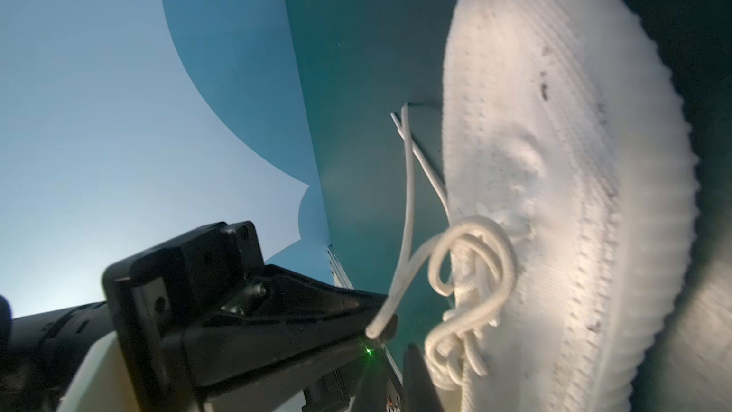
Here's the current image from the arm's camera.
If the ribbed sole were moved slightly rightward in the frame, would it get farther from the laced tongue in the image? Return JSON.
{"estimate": "yes"}
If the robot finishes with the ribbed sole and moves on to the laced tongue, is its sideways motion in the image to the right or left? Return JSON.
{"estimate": "left"}
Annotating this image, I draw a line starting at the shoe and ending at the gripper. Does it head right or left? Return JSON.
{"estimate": "left"}
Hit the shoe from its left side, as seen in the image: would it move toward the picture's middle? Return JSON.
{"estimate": "no"}
